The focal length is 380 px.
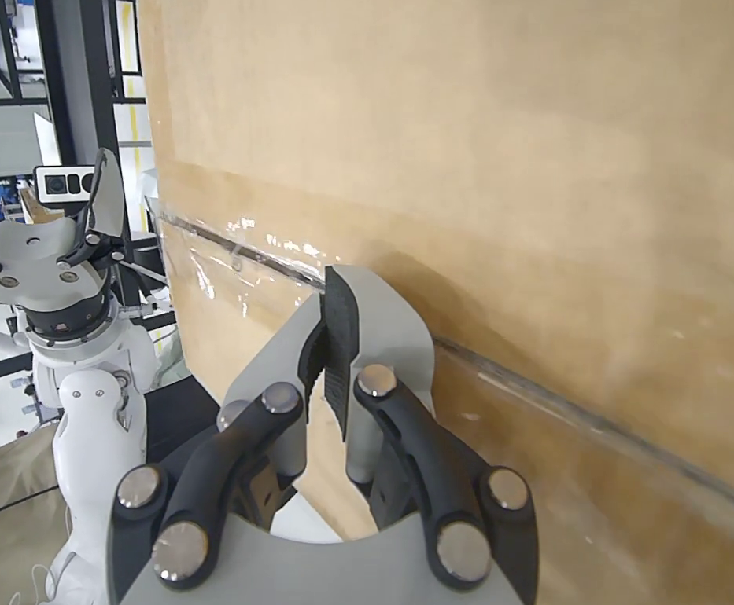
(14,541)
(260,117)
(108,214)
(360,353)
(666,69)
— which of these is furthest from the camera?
(14,541)

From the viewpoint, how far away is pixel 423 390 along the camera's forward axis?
0.093m

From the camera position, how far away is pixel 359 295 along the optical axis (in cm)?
10.0

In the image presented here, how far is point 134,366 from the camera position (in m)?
0.349

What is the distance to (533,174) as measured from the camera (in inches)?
3.39

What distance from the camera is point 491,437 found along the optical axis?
0.116 m

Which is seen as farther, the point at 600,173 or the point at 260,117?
the point at 260,117

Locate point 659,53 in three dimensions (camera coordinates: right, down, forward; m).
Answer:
(0.052, -0.043, 0.064)

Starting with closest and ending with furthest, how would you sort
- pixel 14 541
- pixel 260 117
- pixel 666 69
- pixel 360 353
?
1. pixel 666 69
2. pixel 360 353
3. pixel 260 117
4. pixel 14 541

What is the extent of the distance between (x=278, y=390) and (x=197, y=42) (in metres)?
0.173

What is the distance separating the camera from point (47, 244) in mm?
238

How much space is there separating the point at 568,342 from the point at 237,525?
7.9 cm

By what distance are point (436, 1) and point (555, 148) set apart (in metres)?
0.048

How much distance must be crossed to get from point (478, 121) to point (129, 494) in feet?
0.347

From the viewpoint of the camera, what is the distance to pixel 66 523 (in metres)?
0.517

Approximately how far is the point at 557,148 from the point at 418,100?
39 millimetres

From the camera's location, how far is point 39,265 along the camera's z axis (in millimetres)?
237

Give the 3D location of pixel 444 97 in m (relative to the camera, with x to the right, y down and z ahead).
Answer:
(0.019, -0.051, 0.094)

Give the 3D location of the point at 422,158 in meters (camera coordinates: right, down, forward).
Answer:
(0.015, -0.039, 0.104)

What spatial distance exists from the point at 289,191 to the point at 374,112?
0.173 ft

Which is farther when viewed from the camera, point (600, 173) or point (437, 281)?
point (437, 281)

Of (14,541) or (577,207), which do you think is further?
(14,541)

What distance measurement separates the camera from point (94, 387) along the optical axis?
0.318 m
